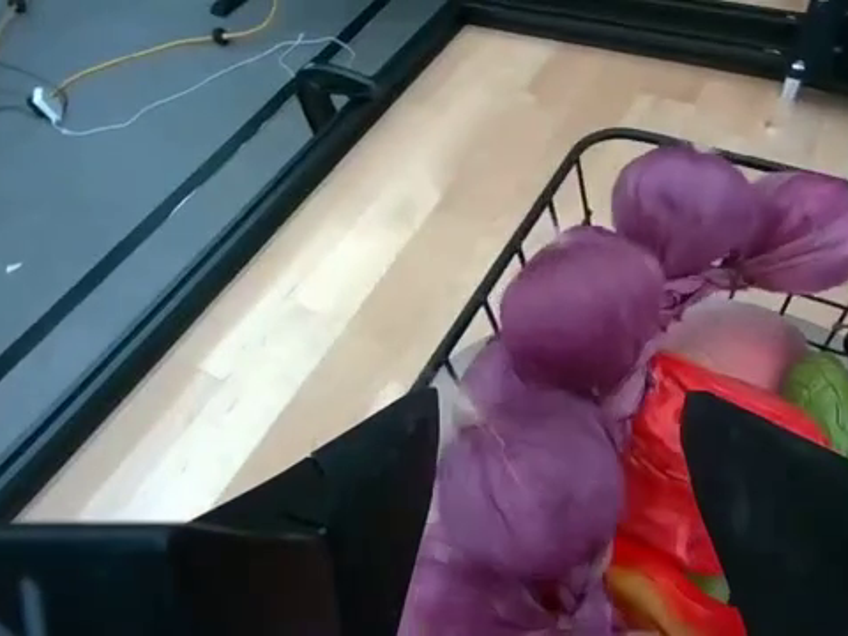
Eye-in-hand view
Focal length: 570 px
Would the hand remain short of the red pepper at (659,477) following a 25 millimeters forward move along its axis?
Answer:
yes
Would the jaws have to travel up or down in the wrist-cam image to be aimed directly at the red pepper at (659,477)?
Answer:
down
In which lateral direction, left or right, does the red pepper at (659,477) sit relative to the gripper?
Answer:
right
